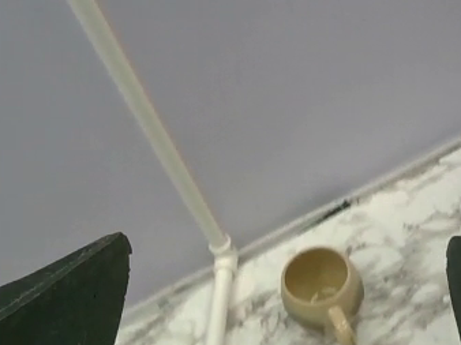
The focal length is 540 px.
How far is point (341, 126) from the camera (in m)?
0.770
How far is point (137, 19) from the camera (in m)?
0.552
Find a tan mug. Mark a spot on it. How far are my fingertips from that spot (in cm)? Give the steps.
Where the fingertips would meet: at (287, 246), depth ≈ 14.9 cm
Tan mug: at (321, 288), depth ≈ 69.3 cm
Forward = object depth - fingertip depth = 69.3 - 14.9 = 54.4 cm
Right of the fingertips ≈ 1.9 cm
Down from the fingertips ≈ 12.3 cm
Straight-line distance = √(forward² + right² + down²) = √(54.4² + 1.9² + 12.3²) = 55.8 cm
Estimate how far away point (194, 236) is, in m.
0.769
